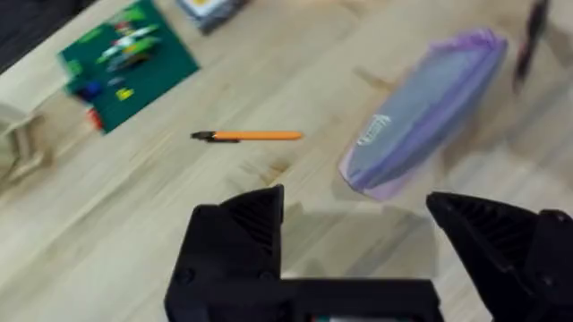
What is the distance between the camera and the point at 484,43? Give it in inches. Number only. 13
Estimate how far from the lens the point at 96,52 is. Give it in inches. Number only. 18
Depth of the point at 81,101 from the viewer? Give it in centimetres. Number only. 46
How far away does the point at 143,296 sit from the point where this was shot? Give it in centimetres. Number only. 40
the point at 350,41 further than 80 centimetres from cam No
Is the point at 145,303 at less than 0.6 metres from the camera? Yes
